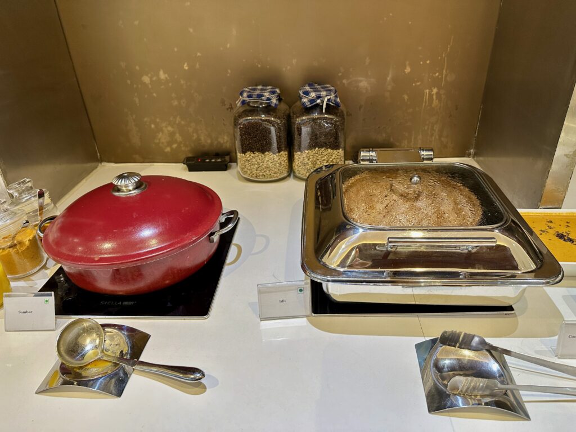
What's the extra depth of the glass spice jar at [261, 134] beyond the stainless steel chafing dish at [422, 248], in cm? 43.0 cm
What's the extra depth of the spot at pixel [212, 266] beyond the serving ladle at [91, 349], in cm? 18.2 cm
What's the extra depth of the small glass container at [316, 130] beyond the red pot at [137, 233], in cm? 39.5 cm
Can you see whether the spot at pixel [555, 76] or the spot at pixel [527, 253] is farther from the camera? the spot at pixel [555, 76]
